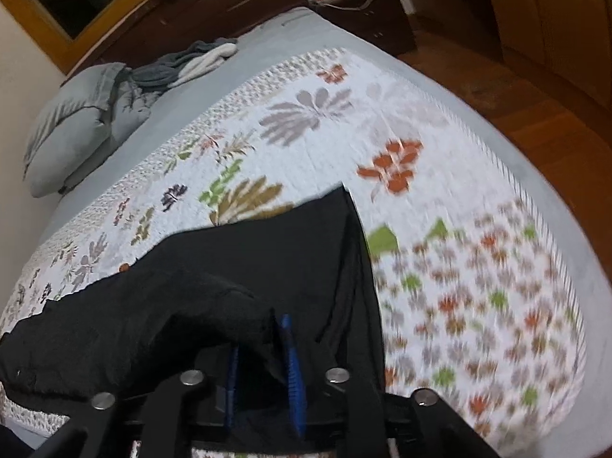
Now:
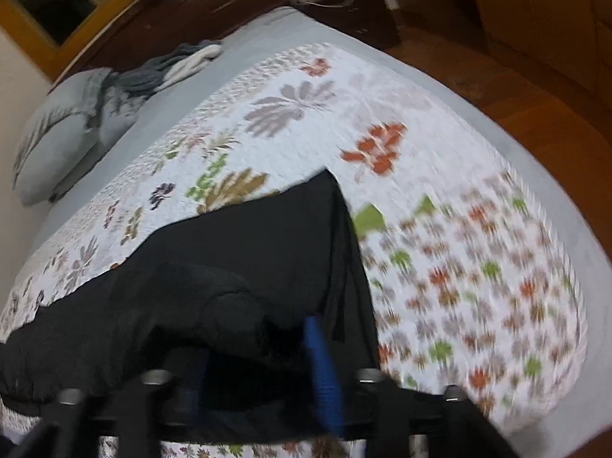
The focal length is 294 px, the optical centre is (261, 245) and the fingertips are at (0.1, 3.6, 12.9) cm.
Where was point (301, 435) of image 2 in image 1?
[305, 448]
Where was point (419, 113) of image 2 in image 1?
[436, 130]
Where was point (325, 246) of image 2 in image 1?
[335, 262]
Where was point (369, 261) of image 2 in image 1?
[380, 283]
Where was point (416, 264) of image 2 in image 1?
[426, 290]
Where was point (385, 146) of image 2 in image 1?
[401, 163]
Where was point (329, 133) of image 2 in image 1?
[345, 146]
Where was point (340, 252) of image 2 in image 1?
[350, 269]
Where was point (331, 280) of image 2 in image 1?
[337, 296]
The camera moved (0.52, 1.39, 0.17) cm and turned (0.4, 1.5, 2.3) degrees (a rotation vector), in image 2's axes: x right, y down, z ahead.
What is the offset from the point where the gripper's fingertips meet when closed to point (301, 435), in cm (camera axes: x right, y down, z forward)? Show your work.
In image 1: (305, 448)
Lens distortion: too large to triangulate
Depth ≈ 15.1 cm
Right of the camera ≈ 2.4 cm
Down from the camera ≈ 11.7 cm
Offset = (right, down, depth) - fingertips = (2.4, 11.7, 15.1) - (0.1, 3.6, 12.9) = (2.3, 8.1, 2.2) cm
Is that point where the fingertips would close? no
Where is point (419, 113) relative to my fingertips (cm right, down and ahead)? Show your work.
In image 1: (436, 130)
Lens distortion: too large to triangulate
Depth ≈ 25.2 cm
Right of the camera ≈ 16.5 cm
Down from the camera ≈ -13.8 cm
Offset = (right, down, depth) - fingertips = (16.5, -13.8, 25.2) - (0.1, 3.6, 12.9) = (16.4, -17.4, 12.3) cm
Is that point where the fingertips would close? no
